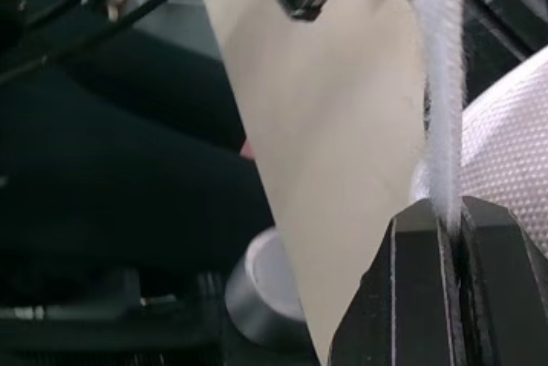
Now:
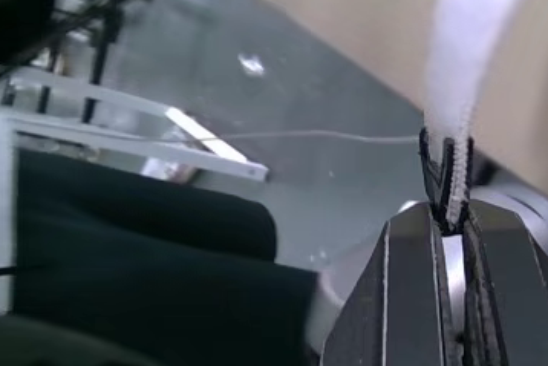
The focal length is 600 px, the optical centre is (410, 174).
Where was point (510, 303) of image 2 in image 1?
on the gripper
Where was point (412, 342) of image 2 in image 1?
on the gripper
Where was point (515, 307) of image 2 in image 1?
on the gripper
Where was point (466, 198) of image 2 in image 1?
on the gripper
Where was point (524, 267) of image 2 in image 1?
on the gripper
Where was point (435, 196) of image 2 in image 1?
on the gripper
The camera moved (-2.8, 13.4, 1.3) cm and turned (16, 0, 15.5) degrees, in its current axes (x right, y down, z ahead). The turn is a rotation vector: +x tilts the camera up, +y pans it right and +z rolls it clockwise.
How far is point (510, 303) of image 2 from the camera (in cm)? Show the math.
Match in image 1: it moves with the camera, so can't triangulate
Estimated depth ~ 7.0 cm
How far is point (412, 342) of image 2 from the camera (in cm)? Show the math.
Match in image 1: it moves with the camera, so can't triangulate
Estimated depth ~ 6.6 cm
